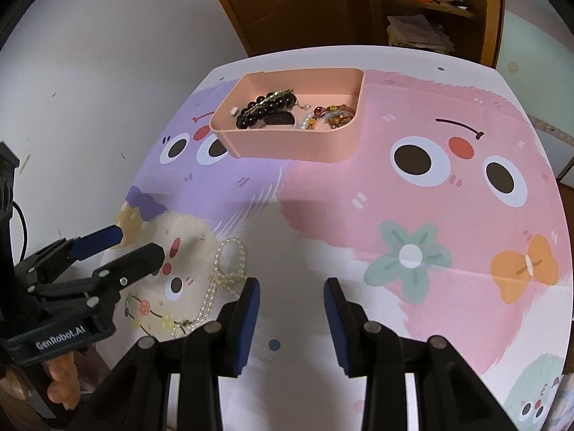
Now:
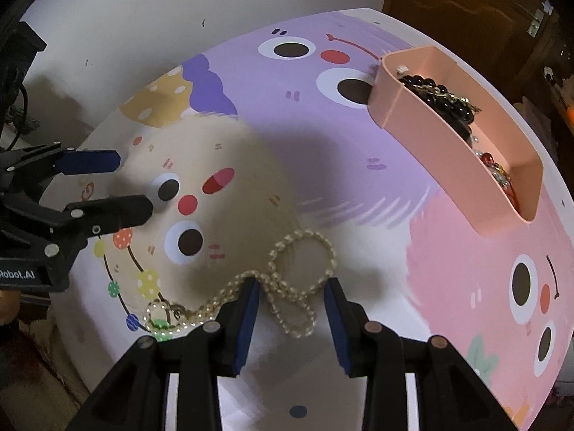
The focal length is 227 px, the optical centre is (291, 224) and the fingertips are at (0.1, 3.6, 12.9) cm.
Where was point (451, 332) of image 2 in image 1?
[351, 236]
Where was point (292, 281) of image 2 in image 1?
[230, 270]
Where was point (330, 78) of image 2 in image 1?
[203, 150]
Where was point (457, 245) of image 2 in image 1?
[319, 182]
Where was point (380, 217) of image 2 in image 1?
[257, 205]
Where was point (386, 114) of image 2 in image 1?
[233, 150]
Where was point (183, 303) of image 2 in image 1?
[187, 318]
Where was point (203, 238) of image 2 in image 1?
[180, 278]
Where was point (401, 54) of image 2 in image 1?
[225, 103]
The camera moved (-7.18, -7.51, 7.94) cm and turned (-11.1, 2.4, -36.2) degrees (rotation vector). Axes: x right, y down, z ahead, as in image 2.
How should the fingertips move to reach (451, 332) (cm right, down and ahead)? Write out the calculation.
Match in image 1: (351, 236)
Lens distortion: too large to triangulate
Depth by eye: about 11.6 cm
Right of the camera: about 11.1 cm
Down from the camera: about 7.5 cm
Offset = (right, down, depth) - fingertips = (11.1, 7.5, 11.6) - (0.1, 3.6, 12.9) = (11.0, 3.9, -1.3) cm
Between the fingers? no
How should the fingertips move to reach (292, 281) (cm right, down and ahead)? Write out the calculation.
Match in image 1: (230, 270)
Lens distortion: small
Corrected for the turn = (230, 270) rotated by (11.1, -2.4, 36.2) degrees = (218, 181)
Disparity in y = 181 - 281 = -100 px
Pixels from centre = 181 - 224 = -43 px
Depth = (focal length * move down - pixels from centre * move ahead) / disparity = (227 * (-7.51) - (-43) * 7.94) / (-100) = (-1704.77 - (-341.42)) / (-100) = -1363.35 / (-100) = 13.6 cm
Right of the camera = (x - centre x) * depth / focal length = (292 - 291) * 13.6 / 227 = 0.1 cm
Down from the camera = (y - centre y) * depth / focal length = (281 - 224) * 13.6 / 227 = 3.4 cm
Offset = (right, down, depth) - fingertips = (0.1, 3.4, 13.6) - (0.1, 3.6, 12.9) = (0.0, -0.2, 0.7) cm
Between the fingers? maybe
